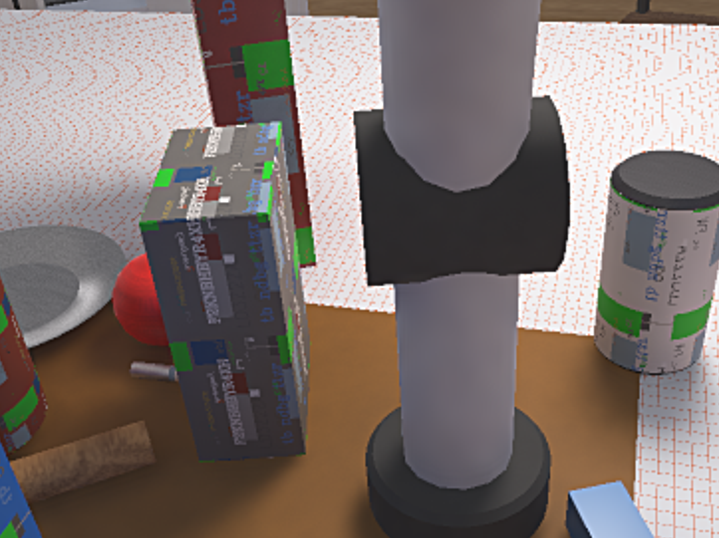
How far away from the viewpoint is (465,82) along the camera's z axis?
0.287 meters

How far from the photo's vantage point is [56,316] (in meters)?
0.614

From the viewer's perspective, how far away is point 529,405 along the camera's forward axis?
0.508m

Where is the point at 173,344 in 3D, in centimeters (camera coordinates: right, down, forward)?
(-9.5, 3.9, 44.2)

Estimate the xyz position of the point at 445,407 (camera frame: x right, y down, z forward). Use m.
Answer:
(0.039, 0.062, 0.386)

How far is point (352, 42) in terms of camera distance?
1.060 meters

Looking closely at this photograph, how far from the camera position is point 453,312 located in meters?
0.356

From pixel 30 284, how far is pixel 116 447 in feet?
0.749

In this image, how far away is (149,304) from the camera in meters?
0.545

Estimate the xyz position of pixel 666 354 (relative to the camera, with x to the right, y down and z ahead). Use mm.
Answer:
(181, 51, 508)

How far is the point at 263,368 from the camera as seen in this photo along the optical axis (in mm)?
451

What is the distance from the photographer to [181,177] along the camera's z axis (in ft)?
1.433

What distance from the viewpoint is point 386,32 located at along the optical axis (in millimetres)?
293

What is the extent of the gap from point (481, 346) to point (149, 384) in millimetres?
264
